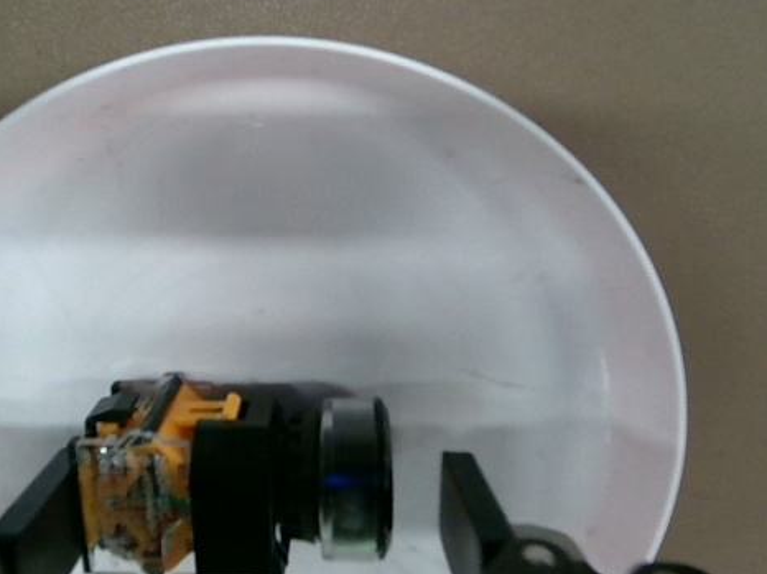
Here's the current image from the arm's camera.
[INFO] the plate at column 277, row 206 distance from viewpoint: 15 centimetres.
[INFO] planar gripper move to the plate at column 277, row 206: Right by 0 centimetres, then up by 7 centimetres.
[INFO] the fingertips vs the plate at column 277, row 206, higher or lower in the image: Lower.
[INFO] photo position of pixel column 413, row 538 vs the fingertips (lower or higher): Lower.
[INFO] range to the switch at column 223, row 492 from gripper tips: 4 centimetres.
